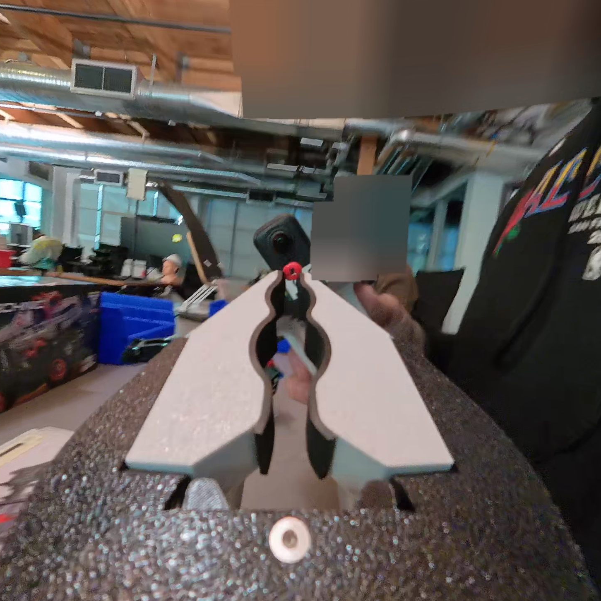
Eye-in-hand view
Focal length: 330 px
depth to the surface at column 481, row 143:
3.59 meters
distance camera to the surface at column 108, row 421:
0.07 meters
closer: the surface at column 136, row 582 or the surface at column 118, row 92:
The surface at column 136, row 582
